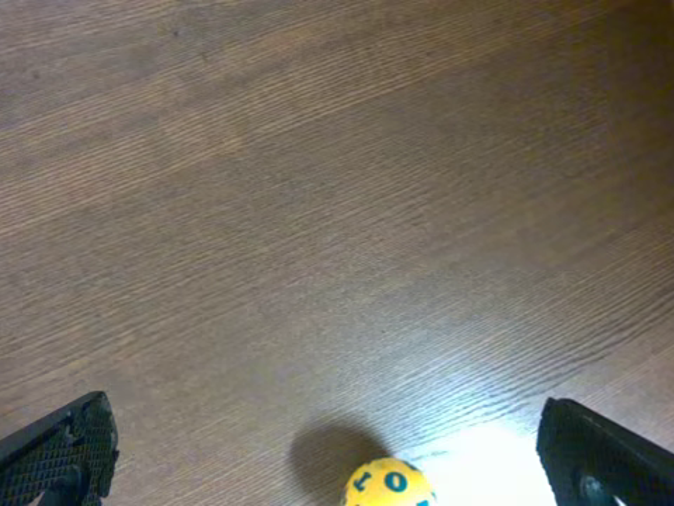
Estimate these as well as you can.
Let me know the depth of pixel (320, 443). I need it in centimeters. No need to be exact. The camera is separated from pixel (320, 443) by 33 cm.
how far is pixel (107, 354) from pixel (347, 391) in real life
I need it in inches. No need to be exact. Pixel (347, 391) and pixel (107, 354) are 7 in apart.
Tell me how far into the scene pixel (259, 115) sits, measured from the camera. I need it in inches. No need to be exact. Pixel (259, 115) is at a depth of 13 in.
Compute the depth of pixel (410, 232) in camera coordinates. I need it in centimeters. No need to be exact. Measured from the camera, pixel (410, 232) is 35 cm away.
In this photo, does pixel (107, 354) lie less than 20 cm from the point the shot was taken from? No.
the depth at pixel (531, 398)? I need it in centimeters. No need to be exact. The estimated depth of pixel (531, 398) from the camera is 37 cm.
